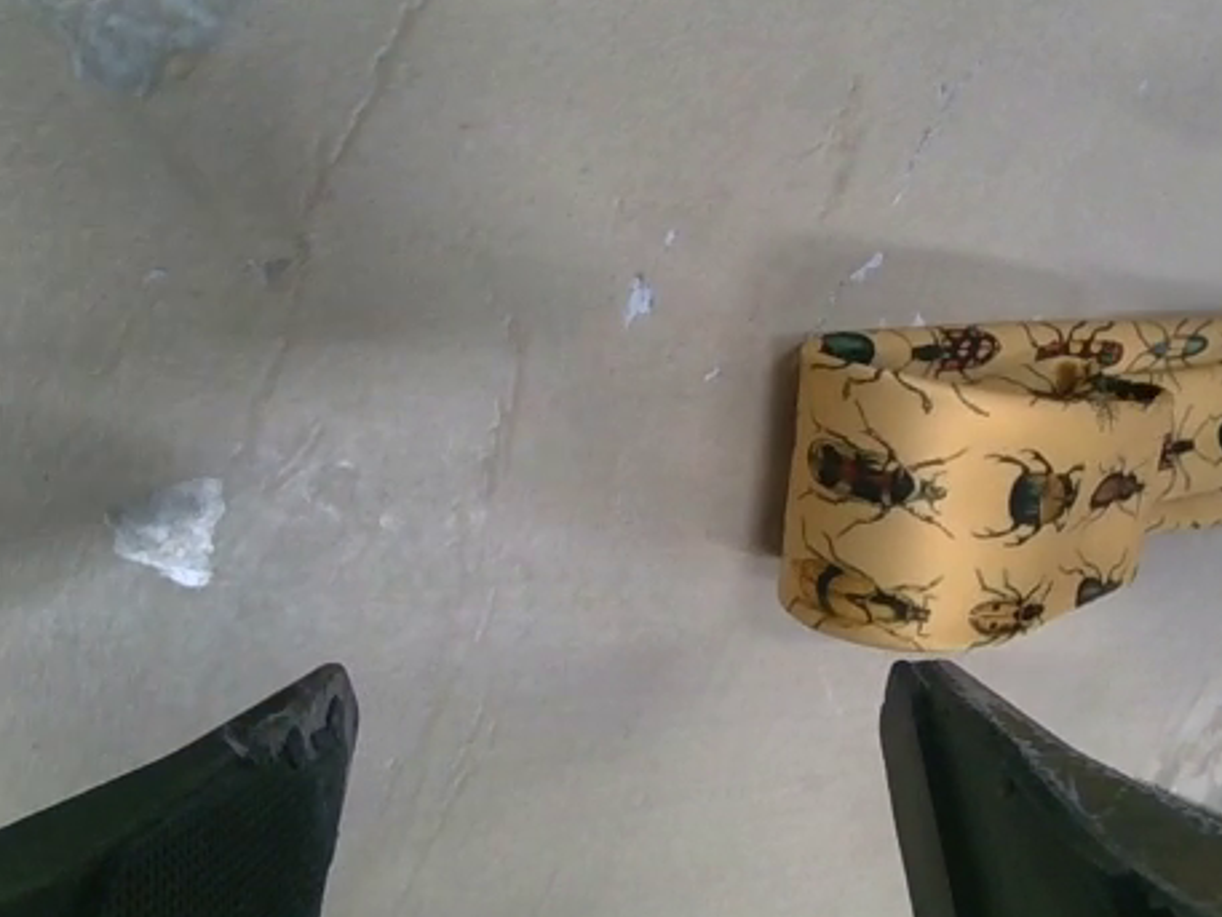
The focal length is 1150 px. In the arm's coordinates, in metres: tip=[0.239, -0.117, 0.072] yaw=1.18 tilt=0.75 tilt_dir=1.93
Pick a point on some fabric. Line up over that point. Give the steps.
Fabric: at (1012, 442)
Spot straight below the gripper: (445, 534)
Gap right in the picture ≈ 0.085 m
Gap up in the picture ≈ 0.014 m
Picture right, in the arm's axes = (cos(yaw), sin(yaw)) = (cos(1.18), sin(1.18)) = (0.381, 0.925)
Picture up, in the arm's axes = (-sin(yaw), cos(yaw)) = (-0.925, 0.381)
Move = gap right · picture right + gap up · picture up = 0.085 · (0.381, 0.925) + 0.014 · (-0.925, 0.381) = (0.019, 0.084) m
Target = tip + move = (0.239, -0.117) + (0.019, 0.084) = (0.258, -0.033) m
Distance to move = √(0.019² + 0.084²) = 0.086 m
Lined up before the move (within 0.02 m)? 0.086 ≥ 0.02, so no
